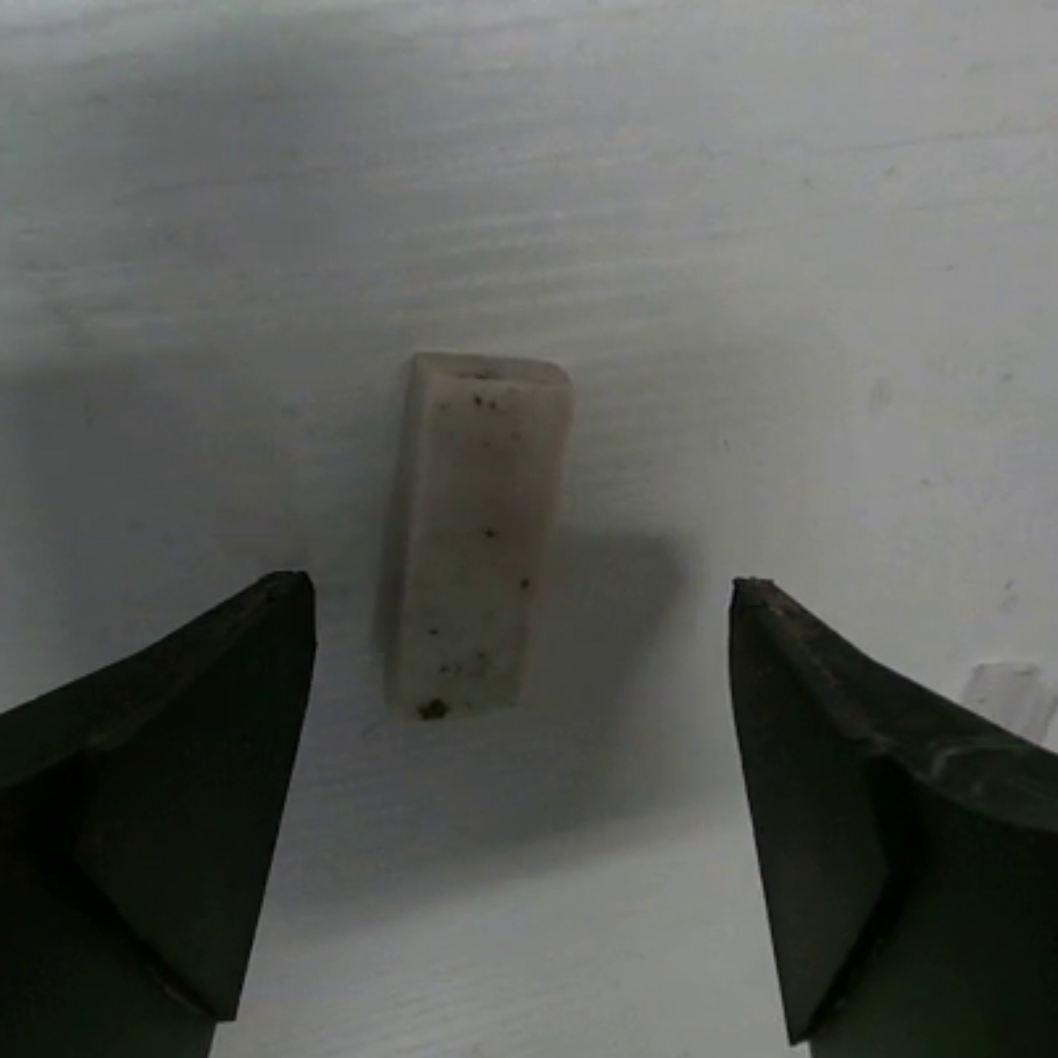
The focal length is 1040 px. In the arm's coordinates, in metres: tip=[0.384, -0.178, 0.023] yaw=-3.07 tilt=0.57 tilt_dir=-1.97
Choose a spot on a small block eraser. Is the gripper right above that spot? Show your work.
Small block eraser: pixel (488, 419)
Spot straight below the gripper: (516, 600)
Offset right in the image: about -0.004 m
Offset up in the image: about 0.028 m
Image right, in the arm's axes = (cos(yaw), sin(yaw)) = (cos(-3.07), sin(-3.07)) = (-0.997, -0.072)
Image up, in the arm's axes = (-sin(yaw), cos(yaw)) = (0.072, -0.997)
Move = offset right * image right + offset up * image up = -0.004 * (-0.997, -0.072) + 0.028 * (0.072, -0.997) = (0.006, -0.028) m
Target = tip + move = (0.384, -0.178) + (0.006, -0.028) = (0.390, -0.206) m
Length of the move = sqrt(0.006^2 + (-0.028)^2) = 0.029 m
Lined up (within 0.02 m)? 0.029 >= 0.02, so no
